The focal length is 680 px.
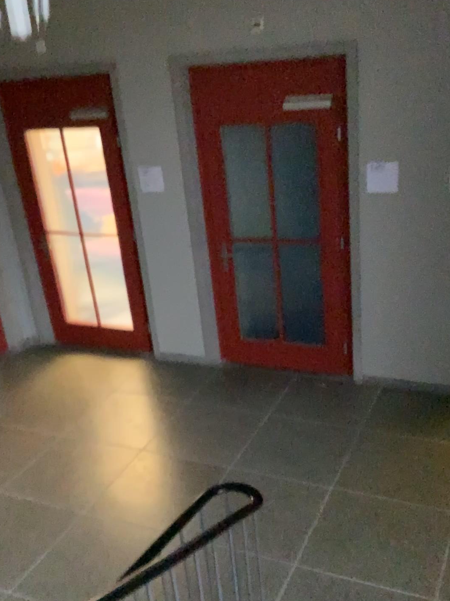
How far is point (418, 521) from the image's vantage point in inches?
148

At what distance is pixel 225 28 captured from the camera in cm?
471

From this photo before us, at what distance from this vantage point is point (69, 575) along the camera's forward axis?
365 centimetres

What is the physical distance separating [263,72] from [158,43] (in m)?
0.82

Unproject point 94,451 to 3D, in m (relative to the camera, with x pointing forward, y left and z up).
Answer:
(4.78, 0.92, -1.06)

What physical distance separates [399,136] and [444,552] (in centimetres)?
258

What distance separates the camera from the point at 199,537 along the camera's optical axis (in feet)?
7.12

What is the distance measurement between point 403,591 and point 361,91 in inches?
119

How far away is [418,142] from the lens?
444cm

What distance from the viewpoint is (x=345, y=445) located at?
14.8 ft

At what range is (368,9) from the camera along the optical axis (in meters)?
4.28

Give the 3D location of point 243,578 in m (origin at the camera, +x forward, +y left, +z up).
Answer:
(3.07, -0.09, -1.26)

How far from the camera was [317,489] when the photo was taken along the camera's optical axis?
13.5 ft

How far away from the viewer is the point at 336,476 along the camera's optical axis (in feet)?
13.8

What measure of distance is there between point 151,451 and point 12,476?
0.94 m

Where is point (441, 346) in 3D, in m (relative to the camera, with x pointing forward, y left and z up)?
(4.88, -1.56, -0.33)
